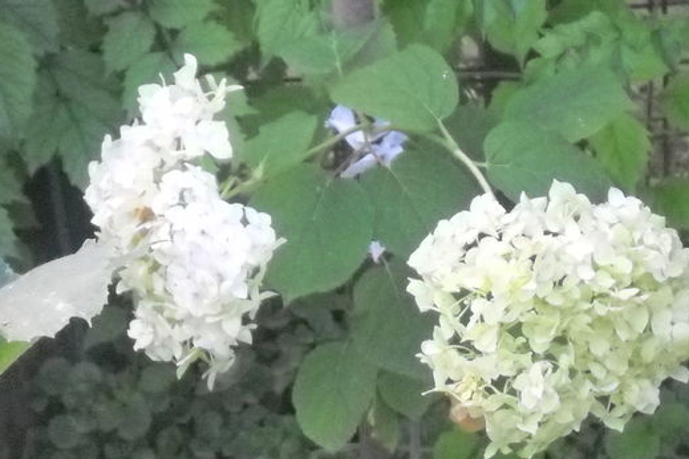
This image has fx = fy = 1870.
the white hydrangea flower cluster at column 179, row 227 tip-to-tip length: 14.8 cm
